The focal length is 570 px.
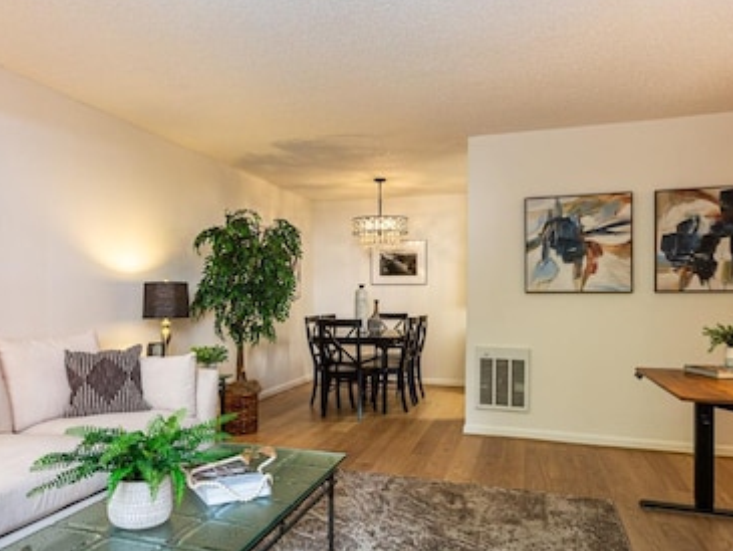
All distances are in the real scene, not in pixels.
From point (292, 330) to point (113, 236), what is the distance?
3.36 meters

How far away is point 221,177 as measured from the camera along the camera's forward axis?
5.56 m

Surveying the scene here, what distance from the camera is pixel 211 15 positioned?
262cm

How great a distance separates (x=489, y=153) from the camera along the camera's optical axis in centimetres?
485

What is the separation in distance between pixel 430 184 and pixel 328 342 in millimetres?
2290

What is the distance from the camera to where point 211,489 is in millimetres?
1867

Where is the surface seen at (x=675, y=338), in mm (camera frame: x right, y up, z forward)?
(2260, -481, 4483)

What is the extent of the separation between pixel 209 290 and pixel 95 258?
101 cm

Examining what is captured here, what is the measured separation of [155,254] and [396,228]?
272 cm

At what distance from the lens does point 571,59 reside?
333 centimetres

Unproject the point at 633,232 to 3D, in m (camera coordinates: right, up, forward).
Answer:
(1.98, 0.31, 4.56)

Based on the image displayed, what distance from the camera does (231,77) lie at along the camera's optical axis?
3.36 metres

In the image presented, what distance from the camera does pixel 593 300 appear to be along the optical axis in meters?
4.64

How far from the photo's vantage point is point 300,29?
280 centimetres

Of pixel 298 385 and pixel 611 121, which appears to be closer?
pixel 611 121

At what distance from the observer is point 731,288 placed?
438 cm

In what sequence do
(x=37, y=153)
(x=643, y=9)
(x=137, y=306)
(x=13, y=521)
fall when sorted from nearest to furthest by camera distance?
(x=13, y=521)
(x=643, y=9)
(x=37, y=153)
(x=137, y=306)

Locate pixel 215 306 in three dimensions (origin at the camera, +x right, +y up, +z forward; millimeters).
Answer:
(-1266, -264, 4668)

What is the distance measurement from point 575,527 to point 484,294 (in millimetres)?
2240

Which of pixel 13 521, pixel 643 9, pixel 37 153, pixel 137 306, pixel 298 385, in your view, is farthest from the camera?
pixel 298 385

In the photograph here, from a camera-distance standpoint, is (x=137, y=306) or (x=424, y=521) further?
(x=137, y=306)

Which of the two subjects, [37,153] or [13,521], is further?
[37,153]

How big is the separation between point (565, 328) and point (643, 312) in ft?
1.81
